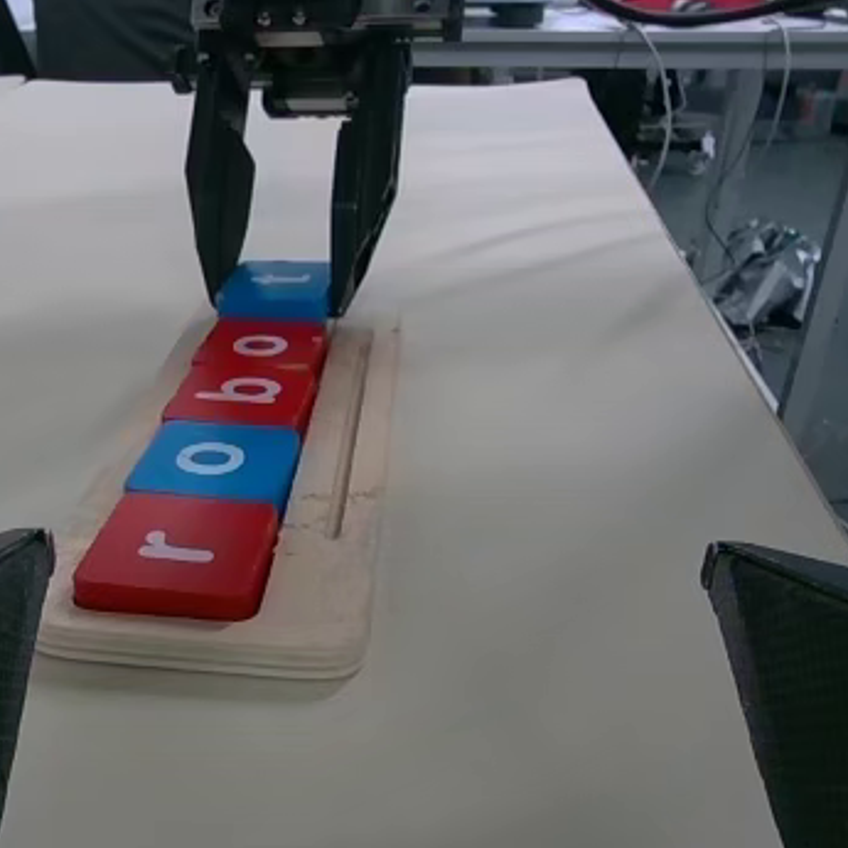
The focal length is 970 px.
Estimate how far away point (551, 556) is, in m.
0.190
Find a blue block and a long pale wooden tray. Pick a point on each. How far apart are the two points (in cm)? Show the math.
Blue block: pixel (210, 460), depth: about 20.1 cm
Long pale wooden tray: pixel (308, 632), depth: about 16.0 cm
Difference in the image plane: about 3.7 cm
Depth difference = 20.1 - 16.0 = 4.1 cm
Total distance = sqrt(difference in the image plane^2 + depth difference^2) = sqrt(3.7^2 + 4.1^2) = 5.5 cm
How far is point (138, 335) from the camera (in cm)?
28.0
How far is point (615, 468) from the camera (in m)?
0.220
